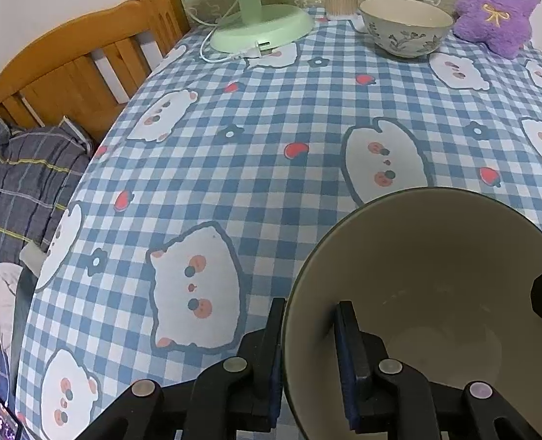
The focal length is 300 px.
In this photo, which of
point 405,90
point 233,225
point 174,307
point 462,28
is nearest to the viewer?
point 174,307

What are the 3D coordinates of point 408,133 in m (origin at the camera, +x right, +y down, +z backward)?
(0.133, -0.086, -0.264)

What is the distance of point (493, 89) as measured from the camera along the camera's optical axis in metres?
0.281

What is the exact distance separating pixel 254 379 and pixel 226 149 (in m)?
0.249

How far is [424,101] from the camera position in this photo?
0.937ft

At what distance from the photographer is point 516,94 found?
0.909 ft

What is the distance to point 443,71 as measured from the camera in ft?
1.028

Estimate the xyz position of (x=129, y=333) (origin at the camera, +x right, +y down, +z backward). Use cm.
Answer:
(-11.8, 8.9, -21.3)

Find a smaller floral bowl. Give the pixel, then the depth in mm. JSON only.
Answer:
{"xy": [407, 26], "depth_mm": 262}

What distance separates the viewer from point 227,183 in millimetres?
268

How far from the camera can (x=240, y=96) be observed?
0.335m

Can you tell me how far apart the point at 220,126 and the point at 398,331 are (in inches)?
10.53

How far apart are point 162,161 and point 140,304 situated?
0.495 feet

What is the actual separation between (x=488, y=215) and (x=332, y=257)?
0.073 meters

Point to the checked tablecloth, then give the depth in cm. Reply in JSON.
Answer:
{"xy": [258, 163], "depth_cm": 27.4}

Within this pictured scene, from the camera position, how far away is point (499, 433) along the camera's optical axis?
0.136 feet

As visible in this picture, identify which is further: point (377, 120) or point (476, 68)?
point (476, 68)

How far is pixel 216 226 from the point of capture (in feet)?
0.811

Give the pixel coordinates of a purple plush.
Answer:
[500, 2]

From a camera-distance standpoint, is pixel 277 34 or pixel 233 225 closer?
pixel 233 225
